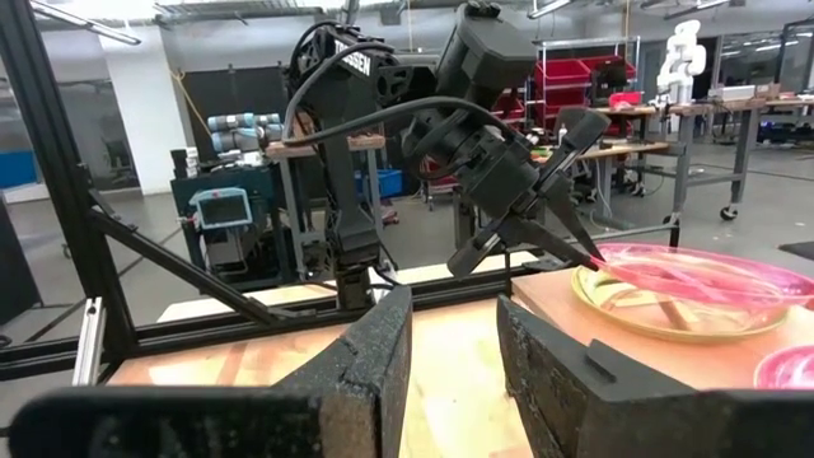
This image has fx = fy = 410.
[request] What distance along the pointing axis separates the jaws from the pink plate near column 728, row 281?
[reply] Approximately 215 millimeters.
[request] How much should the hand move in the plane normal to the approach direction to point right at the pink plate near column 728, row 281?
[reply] It's 262 millimeters right and 107 millimeters down.
